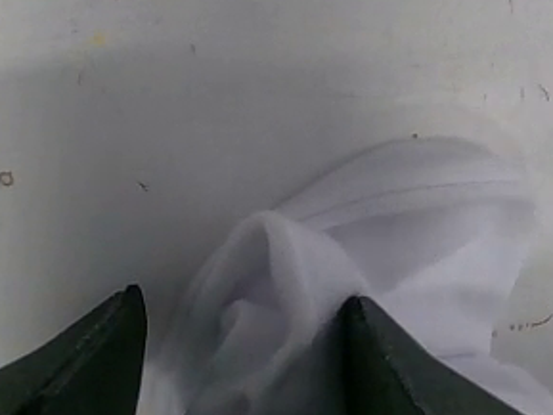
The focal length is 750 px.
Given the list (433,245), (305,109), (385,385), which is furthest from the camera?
(433,245)

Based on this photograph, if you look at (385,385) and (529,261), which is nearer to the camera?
(385,385)

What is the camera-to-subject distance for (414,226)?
0.17 m

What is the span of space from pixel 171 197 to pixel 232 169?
0.52 inches

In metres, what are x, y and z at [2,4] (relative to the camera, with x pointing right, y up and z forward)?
(-0.044, 0.032, 0.119)

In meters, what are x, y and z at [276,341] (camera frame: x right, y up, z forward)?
(0.000, -0.027, 0.150)

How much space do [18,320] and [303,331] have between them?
5.5cm

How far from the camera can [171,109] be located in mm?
137

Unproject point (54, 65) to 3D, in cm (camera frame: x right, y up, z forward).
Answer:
(-3.7, 2.4, 12.6)

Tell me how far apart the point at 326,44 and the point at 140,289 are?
0.06 meters

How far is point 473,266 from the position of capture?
178 mm

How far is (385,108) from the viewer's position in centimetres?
15.4

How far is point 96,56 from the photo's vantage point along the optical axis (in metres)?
0.13

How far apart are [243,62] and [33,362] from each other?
0.215 feet

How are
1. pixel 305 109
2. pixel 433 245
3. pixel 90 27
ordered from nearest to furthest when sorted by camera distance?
1. pixel 90 27
2. pixel 305 109
3. pixel 433 245

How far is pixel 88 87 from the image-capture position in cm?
13.0

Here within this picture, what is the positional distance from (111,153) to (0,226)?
0.93 inches

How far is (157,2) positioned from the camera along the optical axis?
0.13 meters

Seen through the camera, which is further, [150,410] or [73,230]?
[150,410]

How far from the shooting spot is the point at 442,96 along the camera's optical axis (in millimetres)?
158

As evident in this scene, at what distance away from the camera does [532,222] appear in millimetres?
182

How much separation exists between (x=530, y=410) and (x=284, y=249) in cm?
9.3

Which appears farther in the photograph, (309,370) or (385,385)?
(309,370)
